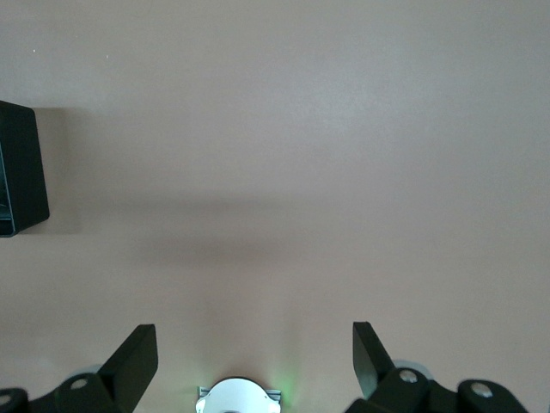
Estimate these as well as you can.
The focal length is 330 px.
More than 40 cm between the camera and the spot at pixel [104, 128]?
yes
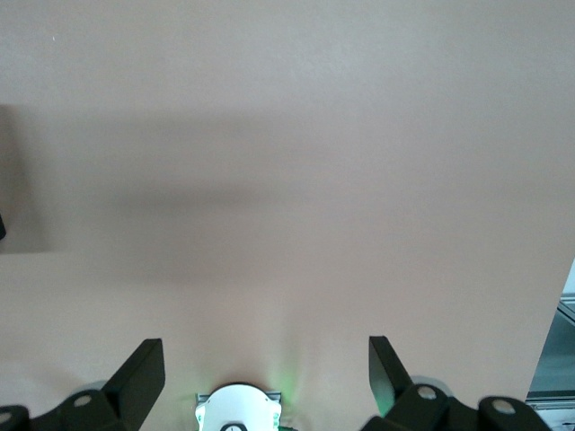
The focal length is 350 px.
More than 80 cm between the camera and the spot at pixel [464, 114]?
no
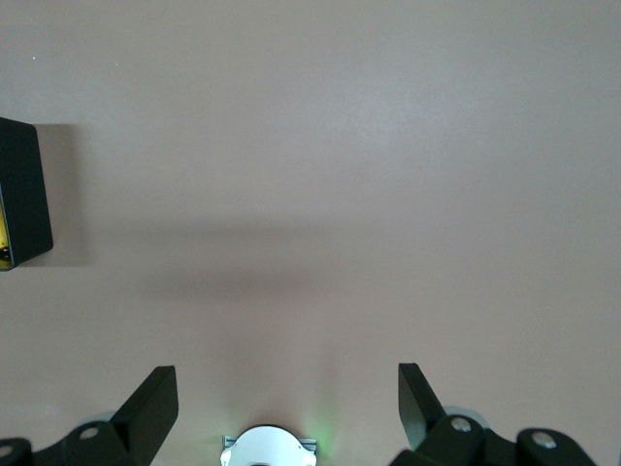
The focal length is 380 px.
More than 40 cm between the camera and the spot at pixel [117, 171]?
yes
